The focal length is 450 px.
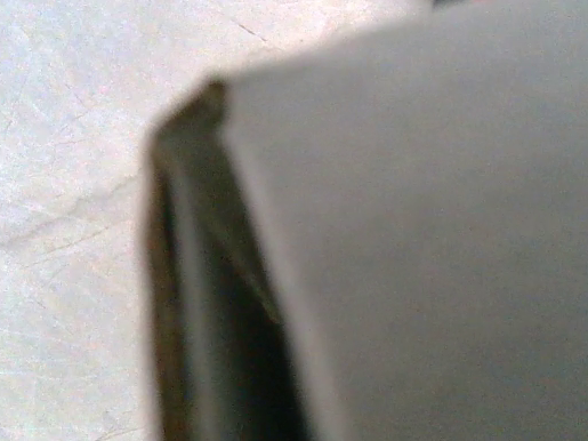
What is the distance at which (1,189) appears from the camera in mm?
214

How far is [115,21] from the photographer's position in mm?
237

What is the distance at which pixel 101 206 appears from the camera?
0.230m

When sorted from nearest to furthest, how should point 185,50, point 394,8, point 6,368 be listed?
point 6,368, point 185,50, point 394,8

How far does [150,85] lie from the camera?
0.242 m

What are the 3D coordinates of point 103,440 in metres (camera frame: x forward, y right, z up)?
(0.225, -0.096, -0.111)

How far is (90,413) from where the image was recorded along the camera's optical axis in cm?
22.3

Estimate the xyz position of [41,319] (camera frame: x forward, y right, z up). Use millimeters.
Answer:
(217, -121, -48)

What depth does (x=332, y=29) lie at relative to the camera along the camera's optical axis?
0.288 m

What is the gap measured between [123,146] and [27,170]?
0.045m

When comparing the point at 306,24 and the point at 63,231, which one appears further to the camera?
the point at 306,24

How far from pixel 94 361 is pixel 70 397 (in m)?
0.020

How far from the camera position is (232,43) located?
261 mm

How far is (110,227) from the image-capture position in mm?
231

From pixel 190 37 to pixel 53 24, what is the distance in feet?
0.216

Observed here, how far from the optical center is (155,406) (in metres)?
0.235

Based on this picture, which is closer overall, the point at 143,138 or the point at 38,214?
the point at 38,214

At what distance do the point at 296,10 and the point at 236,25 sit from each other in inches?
1.60

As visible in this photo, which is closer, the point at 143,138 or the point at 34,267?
the point at 34,267

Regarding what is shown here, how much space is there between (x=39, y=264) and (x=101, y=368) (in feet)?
0.195

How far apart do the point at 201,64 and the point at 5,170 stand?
0.112 meters

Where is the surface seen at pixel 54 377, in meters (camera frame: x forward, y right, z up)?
(0.218, -0.116, -0.076)

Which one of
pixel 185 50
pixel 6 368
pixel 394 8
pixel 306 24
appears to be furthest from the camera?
pixel 394 8
